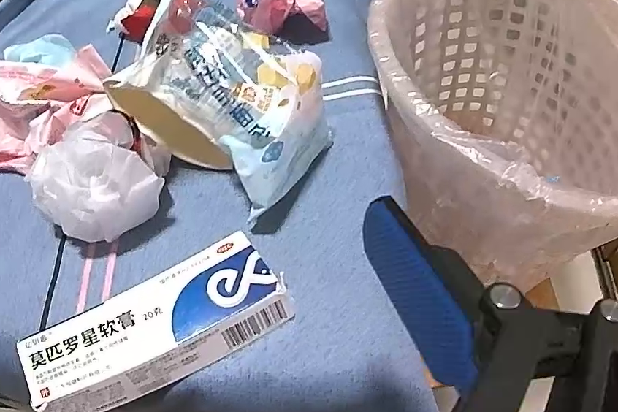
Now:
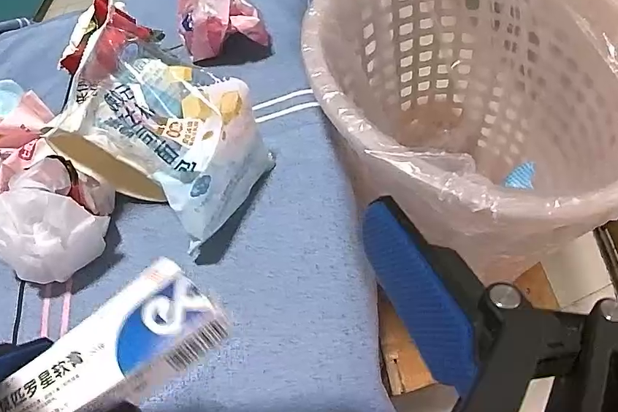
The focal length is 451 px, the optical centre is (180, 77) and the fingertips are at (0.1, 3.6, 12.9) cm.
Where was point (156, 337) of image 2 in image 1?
[216, 308]
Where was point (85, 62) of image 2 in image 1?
[158, 19]
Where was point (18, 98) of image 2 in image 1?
[71, 53]
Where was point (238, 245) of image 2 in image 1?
[295, 217]
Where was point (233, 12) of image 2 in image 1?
out of view
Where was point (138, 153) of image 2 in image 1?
[204, 115]
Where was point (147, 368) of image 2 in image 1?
[201, 339]
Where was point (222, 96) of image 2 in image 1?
[299, 67]
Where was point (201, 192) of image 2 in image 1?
[273, 158]
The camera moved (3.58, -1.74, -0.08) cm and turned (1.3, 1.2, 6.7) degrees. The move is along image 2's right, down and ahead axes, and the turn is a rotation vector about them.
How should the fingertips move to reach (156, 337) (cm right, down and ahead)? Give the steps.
In image 1: (216, 308)
Lens distortion: too large to triangulate
Depth ≈ 18.9 cm
Right of the camera ≈ -1.1 cm
Down from the camera ≈ 12.4 cm
Offset = (right, down, depth) - fingertips = (-1.1, 12.4, 18.9) - (0.1, 3.6, 12.9) = (-1.2, 8.8, 6.0) cm
Between the fingers? no
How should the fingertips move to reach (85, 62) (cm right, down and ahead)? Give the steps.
In image 1: (158, 19)
Lens distortion: small
With the camera's turn undone = (158, 19) rotated by (-1.3, -1.2, -6.7) degrees = (143, 33)
Shift in x = 143 - 85 = 58 px
Pixels from centre = 143 - 180 = -37 px
Depth = (focal length * move right - pixels from centre * move ahead) / shift = (451 * 3.58 - (-37) * (-0.08)) / 58 = (1614.58 - 2.96) / 58 = 1611.62 / 58 = 27.8 cm
Right of the camera = (x - centre x) * depth / focal length = (85 - 180) * 27.8 / 451 = -5.9 cm
Down from the camera = (y - centre y) * depth / focal length = (62 - 77) * 27.8 / 451 = -0.9 cm
Offset = (right, down, depth) - fingertips = (-5.9, -0.9, 27.8) - (0.1, 3.6, 12.9) = (-6.0, -4.5, 14.9) cm
Between the fingers? no
